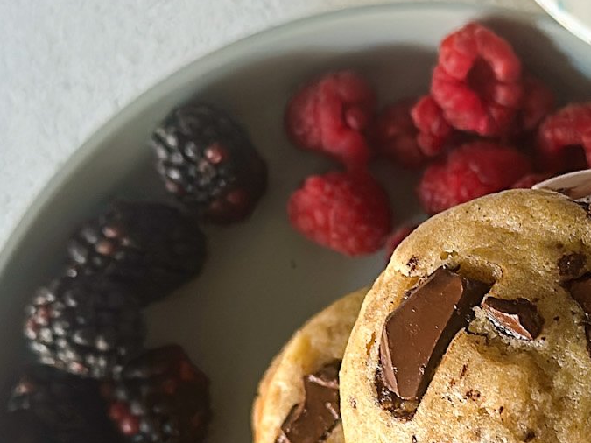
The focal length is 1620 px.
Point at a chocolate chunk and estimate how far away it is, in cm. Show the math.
Position in the image: (421, 337)
Endpoints: (383, 407), (457, 270)
Apparent size = sqrt((457 - 383)^2 + (407 - 270)^2) = 156 px
Real size: about 1.9 cm
Depth = focal length * real size / apparent size = 1620 * 1.9 / 156 = 19.7 cm
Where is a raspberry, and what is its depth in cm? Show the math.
Position in the image: (479, 80)
Endpoints: (462, 25), (493, 137)
Apparent size = sqrt((493 - 462)^2 + (137 - 25)^2) = 116 px
Real size: about 2.0 cm
Depth = focal length * real size / apparent size = 1620 * 2.0 / 116 = 27.9 cm
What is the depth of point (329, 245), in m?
0.297
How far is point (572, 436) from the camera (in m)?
0.200
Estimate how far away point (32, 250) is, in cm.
29.1
